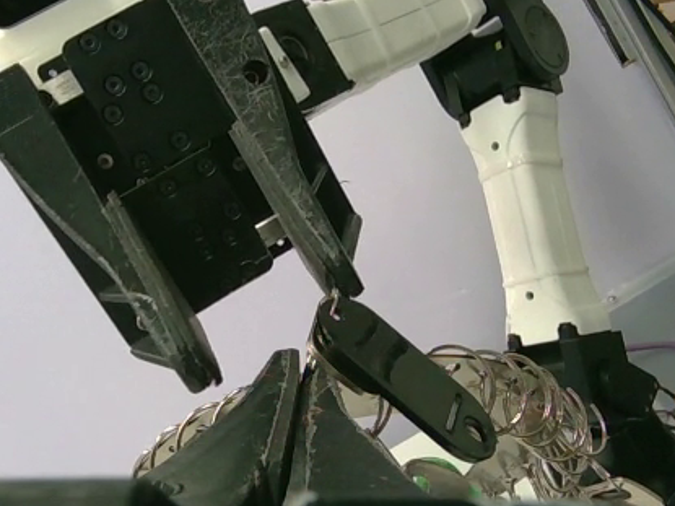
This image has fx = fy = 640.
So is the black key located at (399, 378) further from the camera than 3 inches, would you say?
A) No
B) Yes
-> B
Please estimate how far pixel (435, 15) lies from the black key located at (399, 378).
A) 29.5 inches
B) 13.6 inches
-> B
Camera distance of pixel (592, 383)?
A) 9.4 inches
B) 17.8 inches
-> B
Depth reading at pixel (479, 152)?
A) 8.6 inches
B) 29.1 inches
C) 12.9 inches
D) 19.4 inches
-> D
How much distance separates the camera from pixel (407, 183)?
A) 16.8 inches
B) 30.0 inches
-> B
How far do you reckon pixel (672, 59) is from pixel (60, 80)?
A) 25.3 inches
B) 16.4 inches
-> A
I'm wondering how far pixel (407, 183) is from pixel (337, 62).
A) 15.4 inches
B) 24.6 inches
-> A
